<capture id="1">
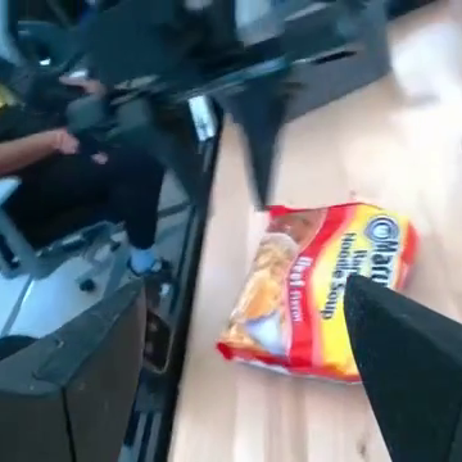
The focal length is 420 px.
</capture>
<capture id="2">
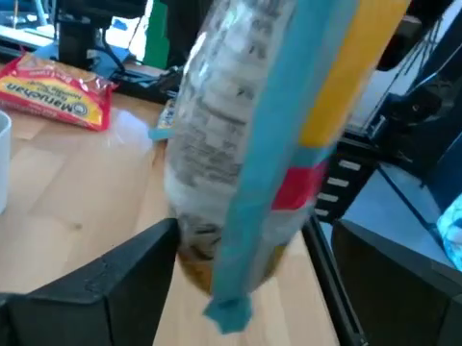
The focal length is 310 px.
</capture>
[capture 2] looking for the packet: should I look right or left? left
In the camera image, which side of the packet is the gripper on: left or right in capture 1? left
